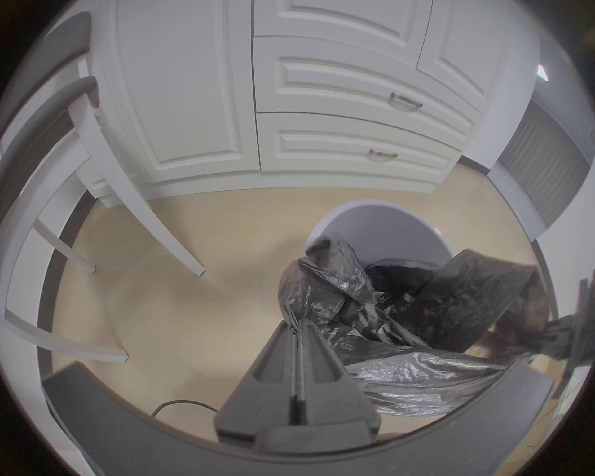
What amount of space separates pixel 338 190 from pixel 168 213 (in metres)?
0.63

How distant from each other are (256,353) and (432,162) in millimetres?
845

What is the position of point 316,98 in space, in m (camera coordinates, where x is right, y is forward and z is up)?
(0.047, 0.312, 0.341)

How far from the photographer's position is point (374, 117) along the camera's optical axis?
351 millimetres

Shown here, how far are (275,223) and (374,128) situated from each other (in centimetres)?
41.0

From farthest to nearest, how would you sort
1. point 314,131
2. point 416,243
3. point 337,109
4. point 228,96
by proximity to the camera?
point 314,131, point 337,109, point 228,96, point 416,243

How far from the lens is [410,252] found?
23.3 centimetres

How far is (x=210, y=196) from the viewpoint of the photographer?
1.721 feet

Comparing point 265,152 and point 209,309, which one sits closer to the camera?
point 209,309

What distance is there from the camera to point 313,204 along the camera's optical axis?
53.5 centimetres

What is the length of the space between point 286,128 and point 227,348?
0.55 m

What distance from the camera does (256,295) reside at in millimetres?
363

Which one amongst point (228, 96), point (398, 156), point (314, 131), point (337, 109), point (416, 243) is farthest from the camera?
point (398, 156)

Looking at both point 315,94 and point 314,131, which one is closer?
point 315,94

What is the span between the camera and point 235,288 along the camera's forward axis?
367 mm

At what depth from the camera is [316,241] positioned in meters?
0.16

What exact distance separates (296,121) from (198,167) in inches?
12.90

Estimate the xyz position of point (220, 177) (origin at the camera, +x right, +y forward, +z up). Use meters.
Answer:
(-0.257, 0.489, 0.205)

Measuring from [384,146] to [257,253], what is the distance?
20.19 inches

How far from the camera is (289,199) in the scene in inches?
21.15

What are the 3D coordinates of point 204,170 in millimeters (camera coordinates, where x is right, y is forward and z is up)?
(-296, 446, 217)

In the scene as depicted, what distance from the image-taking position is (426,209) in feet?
1.90

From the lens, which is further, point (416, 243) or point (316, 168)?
point (316, 168)
